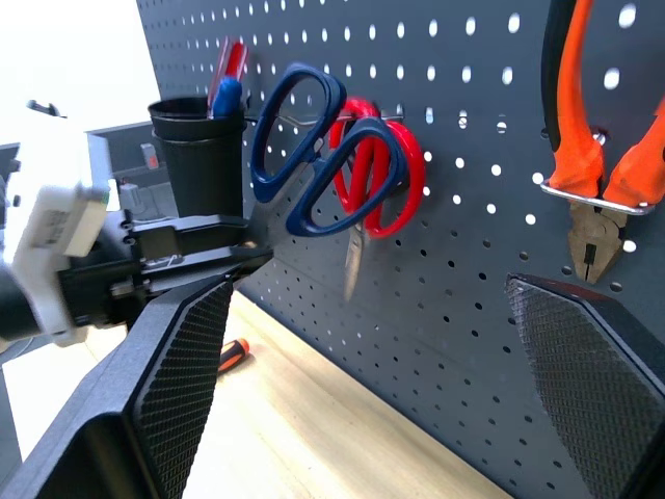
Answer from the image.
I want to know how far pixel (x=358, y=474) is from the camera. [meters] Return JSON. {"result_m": 0.334}
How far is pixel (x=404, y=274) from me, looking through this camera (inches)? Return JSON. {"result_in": 11.9}
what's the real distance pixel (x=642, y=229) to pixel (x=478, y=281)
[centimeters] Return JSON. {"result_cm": 9.2}
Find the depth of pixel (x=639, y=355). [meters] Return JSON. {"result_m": 0.066}
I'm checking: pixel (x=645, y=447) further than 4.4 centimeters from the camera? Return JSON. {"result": true}
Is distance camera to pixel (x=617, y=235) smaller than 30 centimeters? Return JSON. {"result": true}
